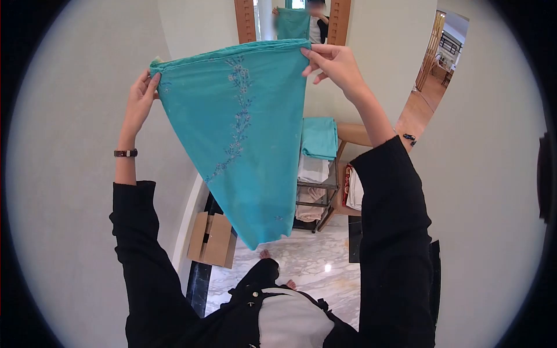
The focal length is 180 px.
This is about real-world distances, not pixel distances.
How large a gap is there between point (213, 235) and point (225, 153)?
98.7 cm

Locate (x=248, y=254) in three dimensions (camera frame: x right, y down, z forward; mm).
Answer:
(-258, 662, 1423)

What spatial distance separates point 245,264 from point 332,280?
756 mm

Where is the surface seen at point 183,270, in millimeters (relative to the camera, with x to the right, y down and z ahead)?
(-790, 775, 1185)

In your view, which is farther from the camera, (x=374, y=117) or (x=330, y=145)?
(x=330, y=145)

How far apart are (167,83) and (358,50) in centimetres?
199.7

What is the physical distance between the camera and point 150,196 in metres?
0.313

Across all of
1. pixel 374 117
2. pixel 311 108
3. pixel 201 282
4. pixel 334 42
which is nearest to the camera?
pixel 374 117

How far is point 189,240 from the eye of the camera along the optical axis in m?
1.232

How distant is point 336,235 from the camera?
1.474 meters

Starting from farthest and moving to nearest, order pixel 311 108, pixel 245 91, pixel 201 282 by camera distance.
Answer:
pixel 201 282 > pixel 311 108 > pixel 245 91

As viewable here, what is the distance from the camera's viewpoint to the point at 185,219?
126.0cm

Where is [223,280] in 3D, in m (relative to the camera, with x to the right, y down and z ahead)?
(-0.470, 0.891, 1.303)

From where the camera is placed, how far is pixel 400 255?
23.4 cm

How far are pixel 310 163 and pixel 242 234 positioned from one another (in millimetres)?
593

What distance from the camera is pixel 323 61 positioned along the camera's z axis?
0.237 meters

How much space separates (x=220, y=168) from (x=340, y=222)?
1351mm

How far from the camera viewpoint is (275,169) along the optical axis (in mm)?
543

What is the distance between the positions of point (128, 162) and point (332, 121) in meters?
1.030

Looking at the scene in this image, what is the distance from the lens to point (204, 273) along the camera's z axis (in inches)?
52.04

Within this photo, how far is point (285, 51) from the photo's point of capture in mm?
255

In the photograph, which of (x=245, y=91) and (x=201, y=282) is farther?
(x=201, y=282)

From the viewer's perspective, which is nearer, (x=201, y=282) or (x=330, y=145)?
(x=330, y=145)
